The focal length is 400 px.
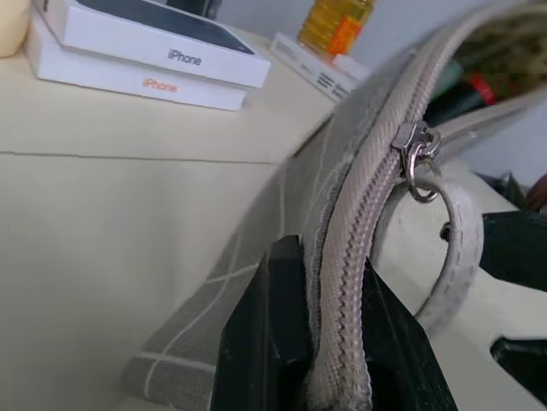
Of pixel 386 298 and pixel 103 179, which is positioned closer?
pixel 386 298

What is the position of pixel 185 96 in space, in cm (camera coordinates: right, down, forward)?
(-7.6, -9.4, 34.4)

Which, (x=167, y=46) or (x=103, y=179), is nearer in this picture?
(x=103, y=179)

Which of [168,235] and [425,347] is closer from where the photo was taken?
[425,347]

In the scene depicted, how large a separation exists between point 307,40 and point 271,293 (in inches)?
27.77

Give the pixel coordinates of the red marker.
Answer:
[471, 88]

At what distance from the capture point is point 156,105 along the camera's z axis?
32.4 cm

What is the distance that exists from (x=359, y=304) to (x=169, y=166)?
0.720ft

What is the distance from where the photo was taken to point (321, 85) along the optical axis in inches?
23.81

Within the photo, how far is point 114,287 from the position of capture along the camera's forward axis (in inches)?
6.49

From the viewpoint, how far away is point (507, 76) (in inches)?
4.60

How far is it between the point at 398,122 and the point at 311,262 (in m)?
0.033

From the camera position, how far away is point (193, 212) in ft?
0.765

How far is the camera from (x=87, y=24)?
265 mm

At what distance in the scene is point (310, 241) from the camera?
2.88 inches

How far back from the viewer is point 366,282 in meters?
0.067

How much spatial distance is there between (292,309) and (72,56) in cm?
28.2

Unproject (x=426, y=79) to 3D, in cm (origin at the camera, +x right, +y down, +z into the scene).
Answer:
(3.2, -2.6, 8.3)
